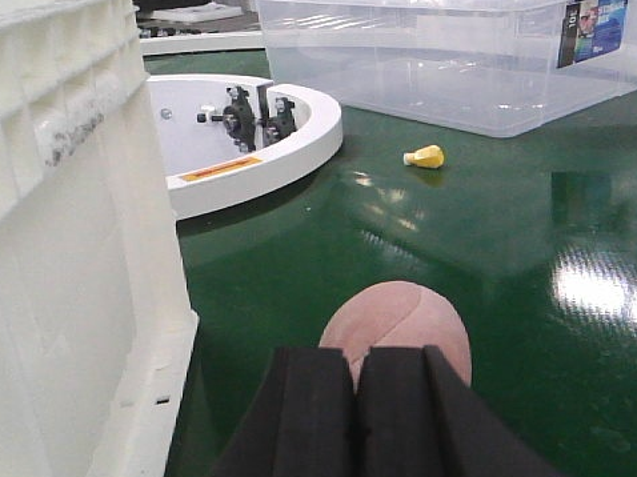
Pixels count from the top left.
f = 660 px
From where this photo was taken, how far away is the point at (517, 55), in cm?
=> around 75.3 cm
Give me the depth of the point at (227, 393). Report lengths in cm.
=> around 39.8 cm
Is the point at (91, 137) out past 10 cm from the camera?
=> yes
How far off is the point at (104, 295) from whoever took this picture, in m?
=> around 0.333 m
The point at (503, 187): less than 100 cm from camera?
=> yes
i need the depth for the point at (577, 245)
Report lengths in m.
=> around 0.526 m
